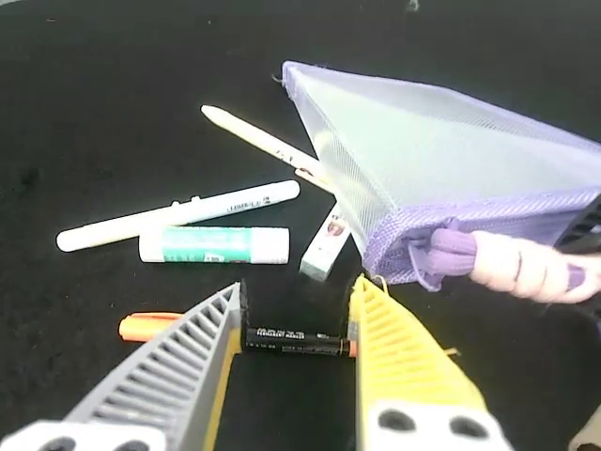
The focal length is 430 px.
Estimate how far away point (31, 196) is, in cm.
28.2
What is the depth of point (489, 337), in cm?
23.7
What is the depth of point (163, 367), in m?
0.091
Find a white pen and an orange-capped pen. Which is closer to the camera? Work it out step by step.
White pen: at (124, 227), depth ≈ 25.9 cm
Orange-capped pen: at (138, 326), depth ≈ 22.2 cm
Depths: 22.2 < 25.9
Closer: orange-capped pen
